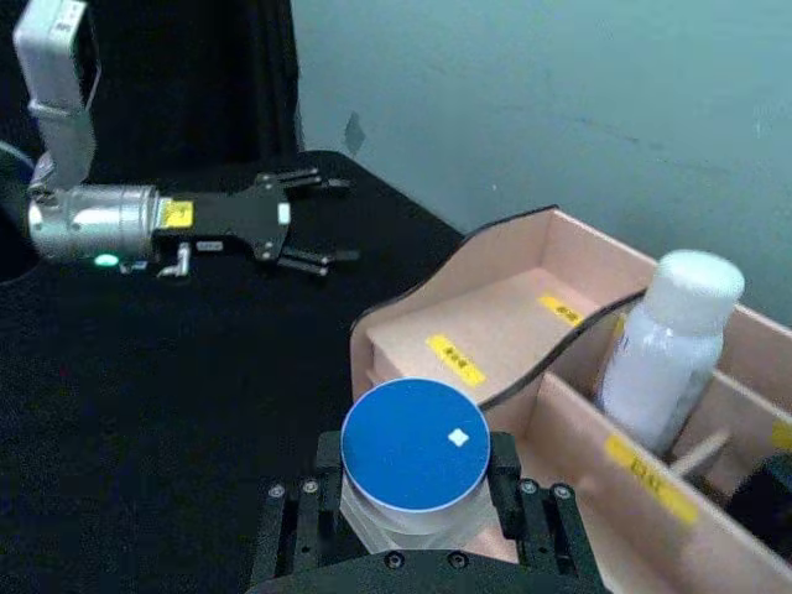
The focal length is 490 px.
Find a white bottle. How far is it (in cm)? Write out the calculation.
Location: (670, 334)
Edges: (626, 431), (714, 255)
Size in the image = √((714 - 626)² + (431 - 255)²) = 197 px
Actual size ≈ 9.8 cm
Distance from the camera = focal length · actual size / size in the image = 490 · 9.8 / 197 = 24.4 cm
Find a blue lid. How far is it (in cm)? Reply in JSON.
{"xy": [413, 448], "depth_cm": 15.2}
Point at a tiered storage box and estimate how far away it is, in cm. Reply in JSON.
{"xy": [496, 321], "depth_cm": 35.6}
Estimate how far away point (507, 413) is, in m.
0.285
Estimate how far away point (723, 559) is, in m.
0.214
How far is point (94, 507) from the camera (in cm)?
31.6
